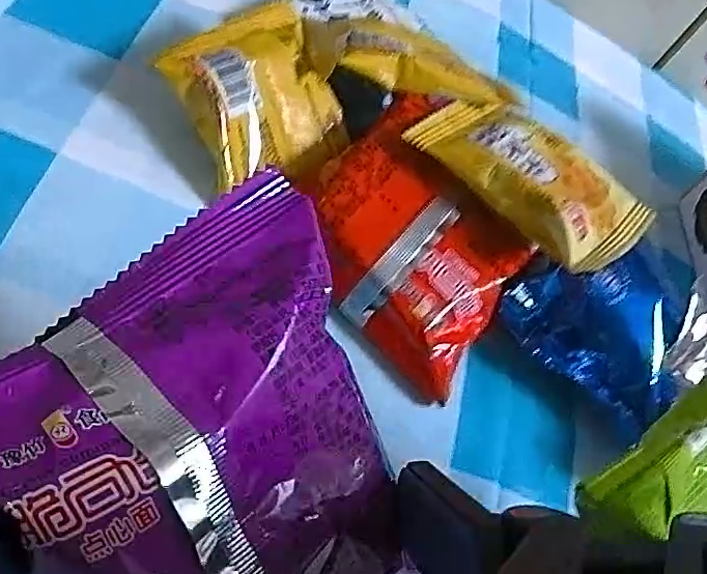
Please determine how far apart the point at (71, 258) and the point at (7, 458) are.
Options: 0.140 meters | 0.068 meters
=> 0.140 meters
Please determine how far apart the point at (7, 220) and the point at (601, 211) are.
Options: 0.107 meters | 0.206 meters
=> 0.206 meters
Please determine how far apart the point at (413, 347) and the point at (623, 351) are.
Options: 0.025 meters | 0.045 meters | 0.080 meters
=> 0.080 meters
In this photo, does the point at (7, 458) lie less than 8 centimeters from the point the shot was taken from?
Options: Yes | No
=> No
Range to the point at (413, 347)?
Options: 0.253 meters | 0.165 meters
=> 0.253 meters
